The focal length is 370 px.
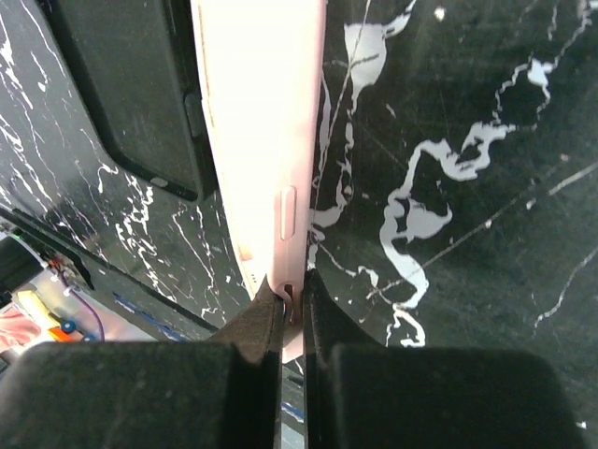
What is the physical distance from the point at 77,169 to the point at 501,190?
27.7cm

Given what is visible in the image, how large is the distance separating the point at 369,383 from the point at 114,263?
387 millimetres

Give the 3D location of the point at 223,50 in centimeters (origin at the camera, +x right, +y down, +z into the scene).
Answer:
(-2.6, -6.1, 12.5)

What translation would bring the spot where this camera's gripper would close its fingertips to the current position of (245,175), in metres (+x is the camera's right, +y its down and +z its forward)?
(-0.021, -0.042, 0.005)

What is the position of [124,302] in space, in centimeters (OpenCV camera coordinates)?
(-21.7, 9.2, 45.2)

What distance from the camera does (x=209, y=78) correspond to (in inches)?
5.42

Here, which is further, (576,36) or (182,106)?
(182,106)

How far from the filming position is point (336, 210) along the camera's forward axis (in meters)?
0.155

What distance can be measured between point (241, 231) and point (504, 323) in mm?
120

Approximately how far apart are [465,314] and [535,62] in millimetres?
102

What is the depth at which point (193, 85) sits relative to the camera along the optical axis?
0.481 feet

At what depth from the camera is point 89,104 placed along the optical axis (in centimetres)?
19.0

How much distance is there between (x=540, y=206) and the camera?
10.8 centimetres

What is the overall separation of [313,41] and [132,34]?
0.323 ft

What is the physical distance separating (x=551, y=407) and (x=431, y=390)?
0.033 ft

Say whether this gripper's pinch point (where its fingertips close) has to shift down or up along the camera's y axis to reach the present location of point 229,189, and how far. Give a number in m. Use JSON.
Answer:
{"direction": "up", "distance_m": 0.038}

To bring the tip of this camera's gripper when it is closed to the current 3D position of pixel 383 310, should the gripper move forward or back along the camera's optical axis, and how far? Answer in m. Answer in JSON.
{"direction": "forward", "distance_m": 0.032}

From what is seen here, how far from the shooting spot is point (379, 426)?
30 mm

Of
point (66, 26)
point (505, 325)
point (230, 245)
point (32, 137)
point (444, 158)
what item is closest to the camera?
point (444, 158)

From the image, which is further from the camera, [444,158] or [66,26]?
[66,26]

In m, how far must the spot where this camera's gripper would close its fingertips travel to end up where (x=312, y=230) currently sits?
0.030

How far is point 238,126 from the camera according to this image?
0.142m

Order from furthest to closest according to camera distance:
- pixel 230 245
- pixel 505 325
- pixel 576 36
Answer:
pixel 230 245
pixel 505 325
pixel 576 36

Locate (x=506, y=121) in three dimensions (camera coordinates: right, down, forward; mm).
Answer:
(56, -29, 99)

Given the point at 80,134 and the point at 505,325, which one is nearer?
the point at 505,325

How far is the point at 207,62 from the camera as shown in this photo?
0.438 ft

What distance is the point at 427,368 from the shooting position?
33 mm
